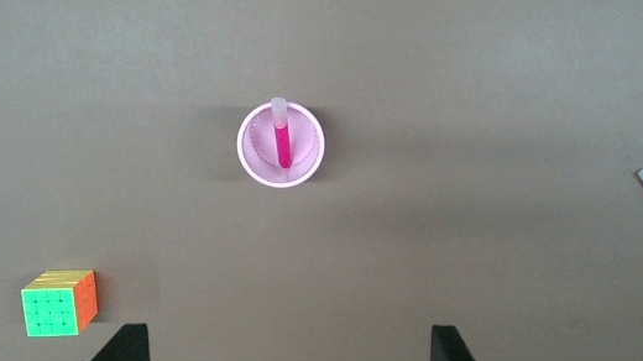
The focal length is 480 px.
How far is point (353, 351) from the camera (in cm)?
64.6
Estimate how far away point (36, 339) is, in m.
0.62
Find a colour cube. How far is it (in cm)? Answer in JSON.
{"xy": [59, 301], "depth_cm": 55.3}
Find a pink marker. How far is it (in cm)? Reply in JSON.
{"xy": [280, 103], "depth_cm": 47.3}
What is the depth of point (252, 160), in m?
0.54
